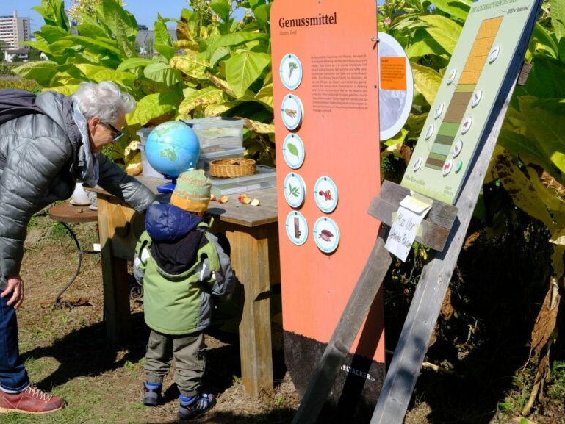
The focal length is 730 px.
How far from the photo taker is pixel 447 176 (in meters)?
2.35

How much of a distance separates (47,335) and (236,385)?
5.29ft

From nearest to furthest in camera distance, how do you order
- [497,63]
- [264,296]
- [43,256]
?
[497,63]
[264,296]
[43,256]

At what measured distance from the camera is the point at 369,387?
3.17m

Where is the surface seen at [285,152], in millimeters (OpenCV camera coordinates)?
(13, -272, 3335)

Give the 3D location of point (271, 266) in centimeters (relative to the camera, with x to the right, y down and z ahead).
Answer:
(-6, 29, 388)

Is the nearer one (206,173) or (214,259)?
(214,259)

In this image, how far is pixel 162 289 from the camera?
137 inches

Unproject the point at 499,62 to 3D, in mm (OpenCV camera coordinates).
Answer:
(656, -450, 2239)

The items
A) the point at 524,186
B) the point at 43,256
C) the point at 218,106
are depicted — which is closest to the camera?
the point at 524,186

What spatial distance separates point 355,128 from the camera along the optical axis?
115 inches

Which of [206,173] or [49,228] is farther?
[49,228]

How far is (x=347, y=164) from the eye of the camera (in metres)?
3.02

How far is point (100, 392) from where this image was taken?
4020 mm

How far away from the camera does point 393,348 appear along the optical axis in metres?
4.14

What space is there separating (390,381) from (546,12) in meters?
2.45

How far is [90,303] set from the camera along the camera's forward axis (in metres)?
5.51

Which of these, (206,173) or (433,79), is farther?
(206,173)

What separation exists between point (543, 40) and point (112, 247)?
2.73m

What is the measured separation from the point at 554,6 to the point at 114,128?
198 cm

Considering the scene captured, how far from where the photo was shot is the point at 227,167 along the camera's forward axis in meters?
3.99

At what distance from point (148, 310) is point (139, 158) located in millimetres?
1948

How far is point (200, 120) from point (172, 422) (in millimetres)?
1786
